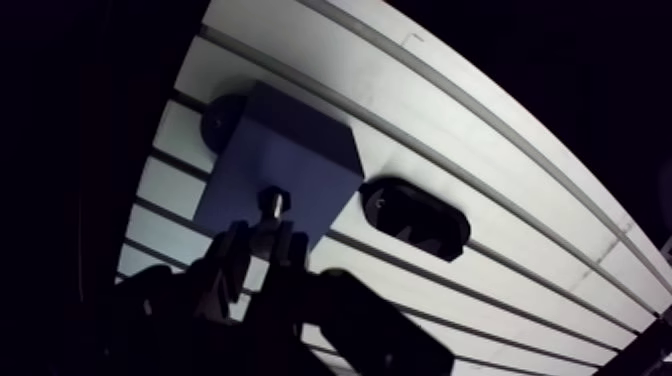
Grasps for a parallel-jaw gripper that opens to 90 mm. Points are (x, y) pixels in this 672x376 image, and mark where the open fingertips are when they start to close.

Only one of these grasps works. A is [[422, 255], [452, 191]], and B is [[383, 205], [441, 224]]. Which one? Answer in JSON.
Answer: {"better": "A", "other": "too_narrow"}

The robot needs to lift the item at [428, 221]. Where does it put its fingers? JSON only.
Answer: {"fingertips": [[403, 252], [446, 184]]}

